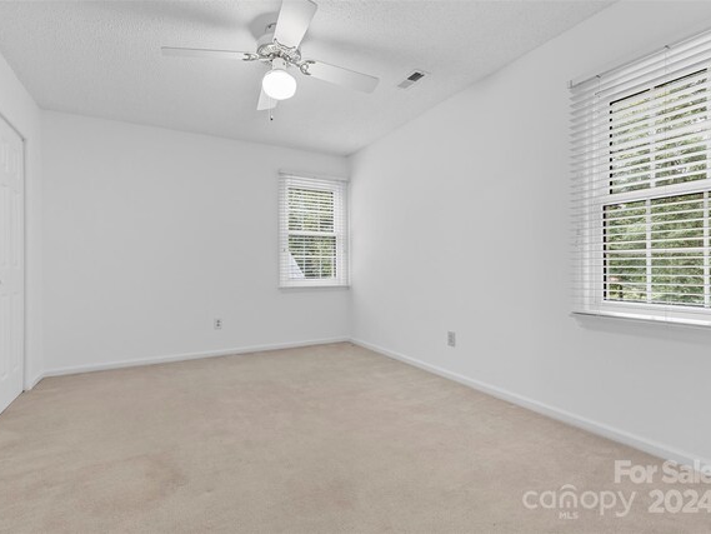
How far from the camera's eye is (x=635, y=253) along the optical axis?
224 cm

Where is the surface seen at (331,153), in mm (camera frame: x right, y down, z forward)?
(-312, -1470, 5075)

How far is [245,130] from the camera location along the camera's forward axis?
13.8ft

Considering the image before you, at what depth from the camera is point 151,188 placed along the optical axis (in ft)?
13.3

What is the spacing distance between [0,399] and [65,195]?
1.92 meters

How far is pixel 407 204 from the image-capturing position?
161 inches

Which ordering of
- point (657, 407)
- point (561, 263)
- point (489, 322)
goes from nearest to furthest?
point (657, 407) < point (561, 263) < point (489, 322)

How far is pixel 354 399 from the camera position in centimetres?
299

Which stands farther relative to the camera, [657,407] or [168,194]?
[168,194]

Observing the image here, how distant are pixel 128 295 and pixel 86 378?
85cm

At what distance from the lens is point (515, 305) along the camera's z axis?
2927 millimetres

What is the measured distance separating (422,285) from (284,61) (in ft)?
7.66

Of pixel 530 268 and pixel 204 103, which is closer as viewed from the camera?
pixel 530 268

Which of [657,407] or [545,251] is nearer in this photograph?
[657,407]

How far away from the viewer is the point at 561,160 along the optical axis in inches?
102

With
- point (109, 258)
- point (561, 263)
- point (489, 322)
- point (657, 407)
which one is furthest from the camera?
point (109, 258)

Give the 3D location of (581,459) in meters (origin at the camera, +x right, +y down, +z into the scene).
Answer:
(1.17, 1.00, 2.07)

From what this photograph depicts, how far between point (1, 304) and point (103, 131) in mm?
1950

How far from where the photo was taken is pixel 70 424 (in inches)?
97.4

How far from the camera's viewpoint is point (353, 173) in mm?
5107

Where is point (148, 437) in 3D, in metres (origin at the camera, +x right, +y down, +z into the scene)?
(-1.24, 1.01, 2.30)

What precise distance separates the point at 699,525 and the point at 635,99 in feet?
6.83

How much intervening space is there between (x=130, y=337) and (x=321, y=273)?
227 centimetres
